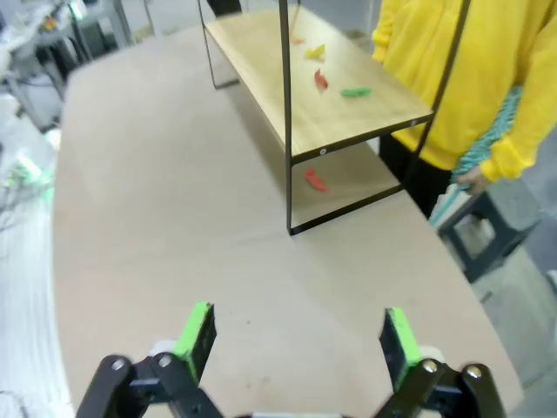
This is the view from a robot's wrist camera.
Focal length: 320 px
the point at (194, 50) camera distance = 825 millimeters
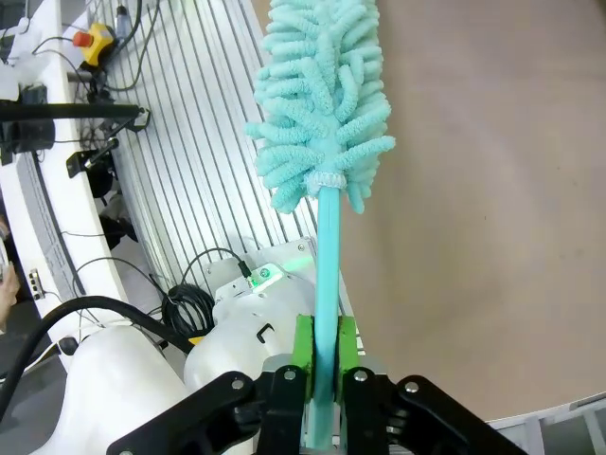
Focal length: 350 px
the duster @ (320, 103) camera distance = 134 millimeters
